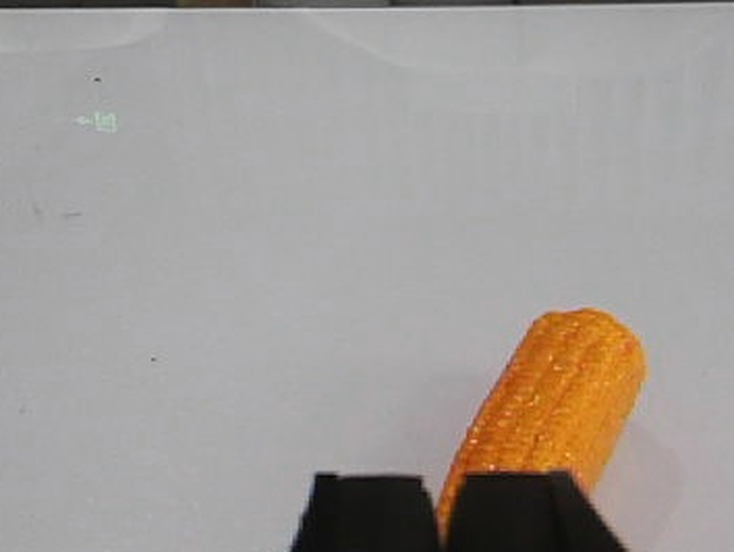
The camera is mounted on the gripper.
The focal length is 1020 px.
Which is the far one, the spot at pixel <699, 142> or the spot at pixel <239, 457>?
spot at pixel <699, 142>
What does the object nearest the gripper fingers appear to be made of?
It appears to consist of rows of glossy corn kernels, although it could be a plastic imitation.
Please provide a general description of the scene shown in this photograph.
A single orange ear of corn, real or imitation, lies at an angle on a plain light grey surface towards the lower right. Two black gripper fingers extend into view from the bottom edge and overlap the near end of the corn. The surface is otherwise largely empty, apart from a few small dark marks and a faint pale green mark at the upper left.
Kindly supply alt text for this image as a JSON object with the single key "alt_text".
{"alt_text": "An orange ear of corn on a light grey surface, with two black gripper fingers at the bottom edge."}
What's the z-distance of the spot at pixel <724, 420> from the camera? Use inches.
15.0
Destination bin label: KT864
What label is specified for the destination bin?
KT864
